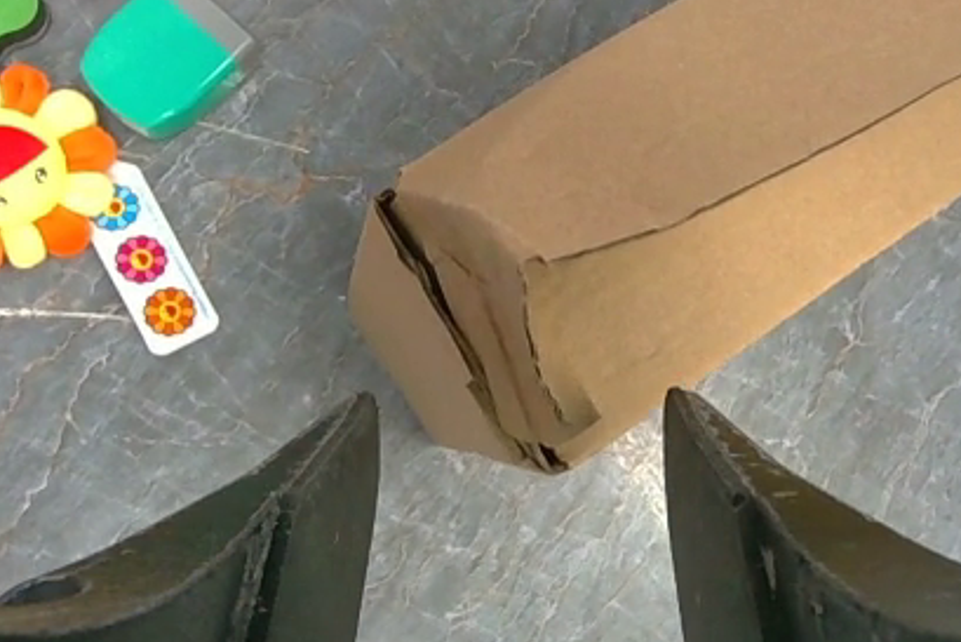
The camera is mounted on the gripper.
### How wide is the green highlighter where the fingers would close on it? A rough figure will do. Spell it out.
five centimetres

### Distance of the green highlighter at column 165, row 59 relative to the box at column 649, row 208? A rough figure will do. Spell it out.
twenty-three centimetres

### I want the one farther from the camera, the green highlighter or the box at column 649, row 208.
the green highlighter

